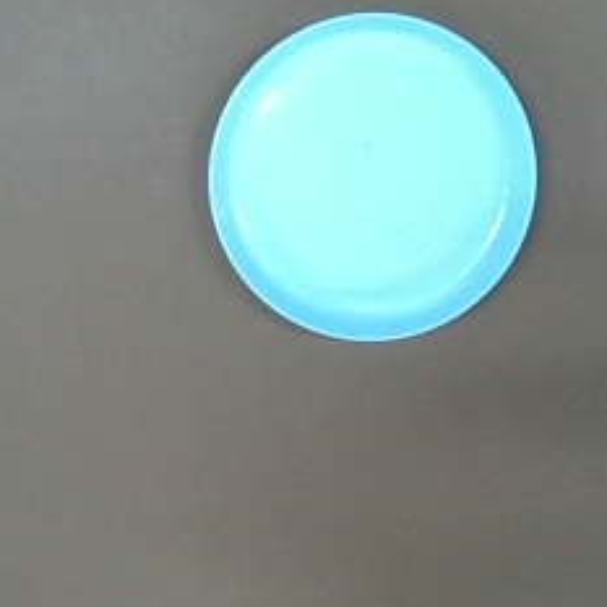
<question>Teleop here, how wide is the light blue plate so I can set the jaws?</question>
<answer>Approximately 7.3 in.</answer>
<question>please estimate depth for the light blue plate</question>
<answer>I'd estimate 23.1 in.</answer>
